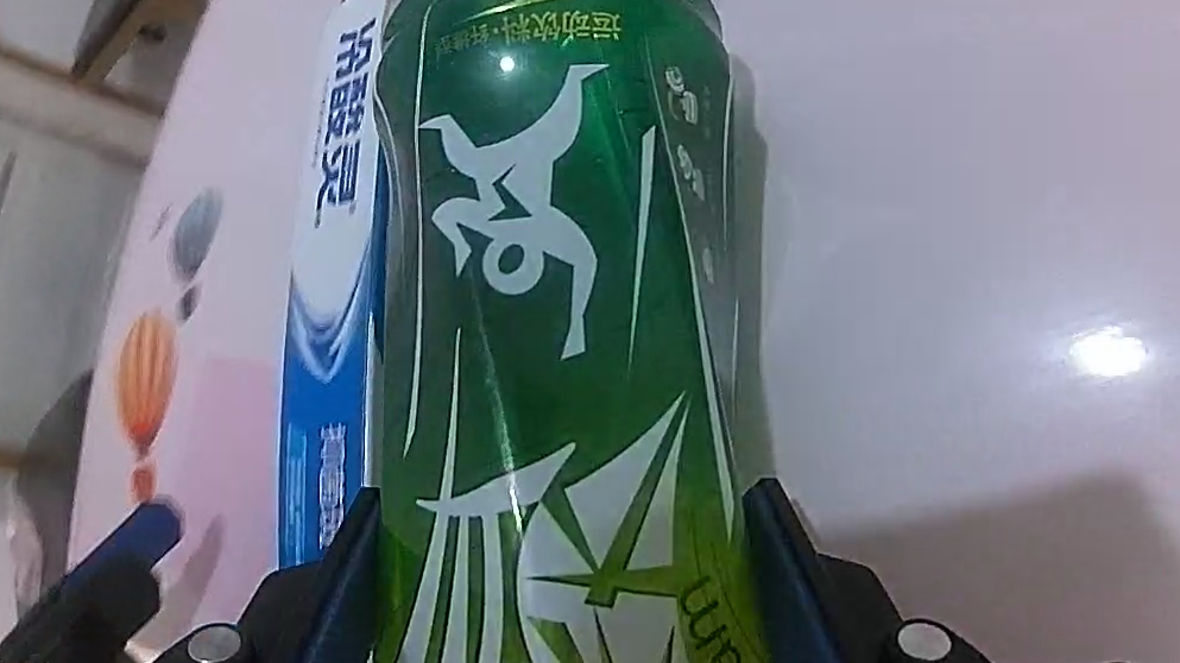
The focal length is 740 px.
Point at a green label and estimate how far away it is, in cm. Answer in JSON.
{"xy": [561, 555], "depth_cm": 8.8}
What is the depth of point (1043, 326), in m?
0.11
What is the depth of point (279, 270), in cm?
25.4
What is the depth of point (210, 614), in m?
0.24
